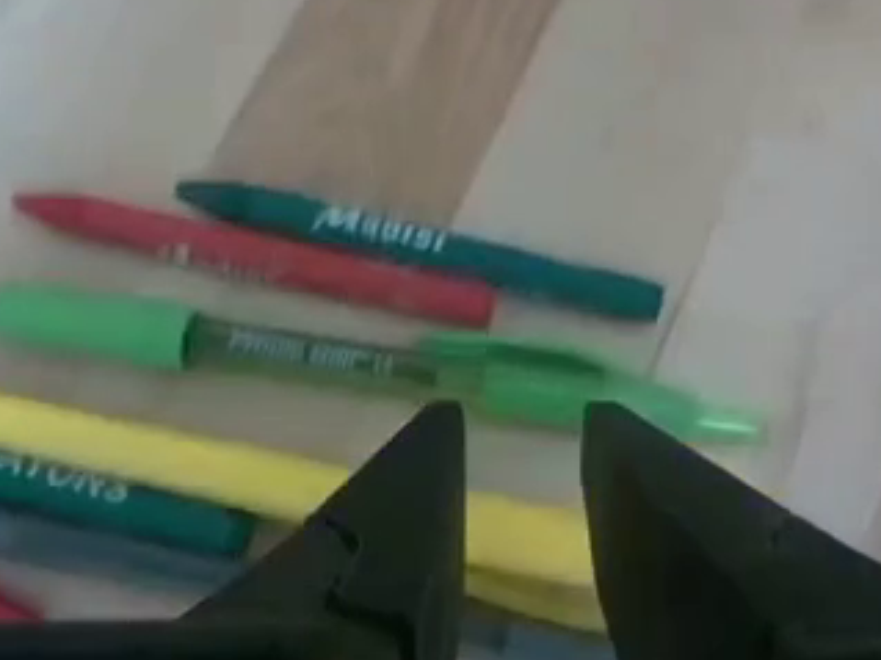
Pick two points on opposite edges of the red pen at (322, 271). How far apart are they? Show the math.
True size ≈ 8.8 cm
Endpoints: (13, 203), (493, 309)
Size in pixels = √((493 − 13)² + (309 − 203)²) = 492 px
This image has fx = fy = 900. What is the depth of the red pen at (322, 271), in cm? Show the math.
Distance = focal length × true size / size in pixels = 900 × 8.8 / 492 = 16.1 cm
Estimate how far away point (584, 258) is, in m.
0.16
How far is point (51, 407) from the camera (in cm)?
15.0
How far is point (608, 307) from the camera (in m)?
0.16
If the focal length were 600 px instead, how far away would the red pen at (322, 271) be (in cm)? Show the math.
Distance = focal length × true size / size in pixels = 600 × 8.8 / 492 = 10.7 cm
